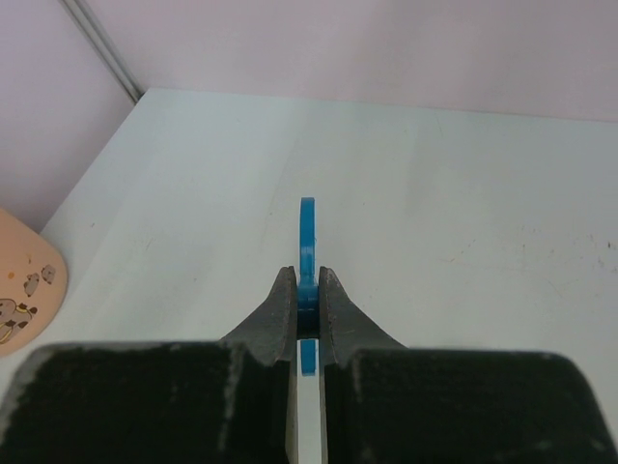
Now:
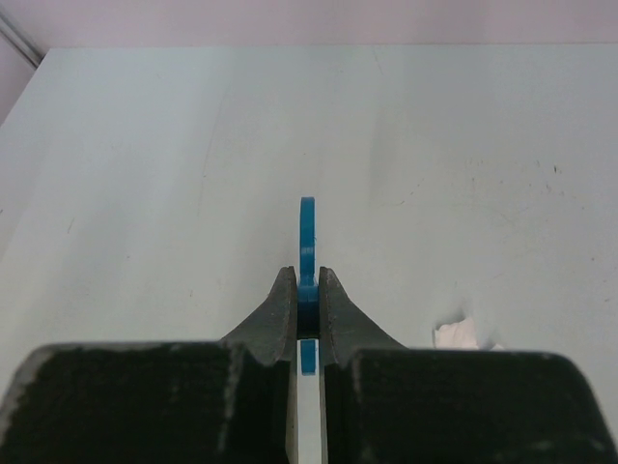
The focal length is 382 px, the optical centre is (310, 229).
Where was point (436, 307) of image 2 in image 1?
hidden
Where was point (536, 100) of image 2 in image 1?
[594, 175]
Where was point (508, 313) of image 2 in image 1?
hidden
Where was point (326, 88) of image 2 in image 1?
[389, 144]
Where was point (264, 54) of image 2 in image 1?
[334, 108]
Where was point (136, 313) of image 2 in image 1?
[196, 332]
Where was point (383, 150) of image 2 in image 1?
[438, 208]
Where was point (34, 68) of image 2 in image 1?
[134, 103]
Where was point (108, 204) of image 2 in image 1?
[183, 229]
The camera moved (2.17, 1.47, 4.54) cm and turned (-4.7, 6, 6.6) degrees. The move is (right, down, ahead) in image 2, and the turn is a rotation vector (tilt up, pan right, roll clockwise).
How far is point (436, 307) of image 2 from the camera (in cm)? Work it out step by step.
Match in image 1: hidden, so can't triangulate
Depth ≈ 44.2 cm
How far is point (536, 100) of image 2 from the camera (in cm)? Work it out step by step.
Match in image 1: (594, 175)
Lens distortion: small
Without the rotation = (594, 175) rotated by (4.7, -6, -6.6) degrees = (531, 119)
Disparity in y = 119 - 100 = 19 px
Pixels from centre = 119 - 229 = -110 px
Depth = (focal length × move down - pixels from centre × move ahead) / disparity = (382 × 1.47 - (-110) × 4.54) / 19 = (561.54 - (-499.4)) / 19 = 1060.94 / 19 = 55.8 cm
